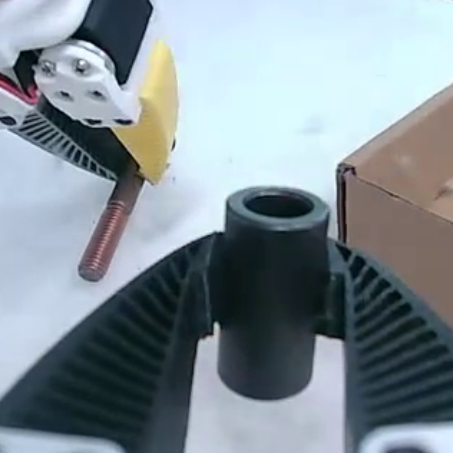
Query: How far should the jaws open to grab the black sleeve? Give it in m. Round it. Number only.
Result: 0.02
Query: how long is the thing, the black sleeve
Give it in m. Round it. Number only.
Result: 0.04
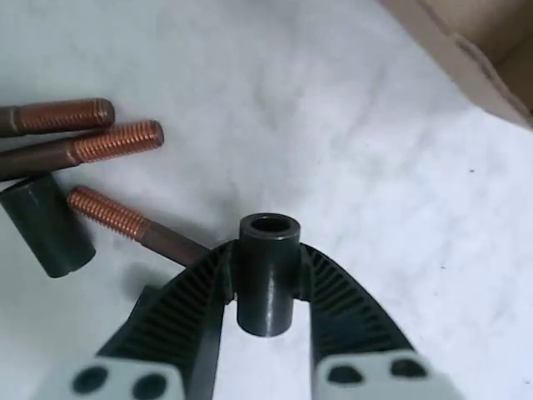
Query: How far should the jaws open to grab the dark sleeve? Give it in m. Round it. Number only.
Result: 0.02
Query: how long is the thing, the dark sleeve
Give it in m. Round it. Number only.
Result: 0.04
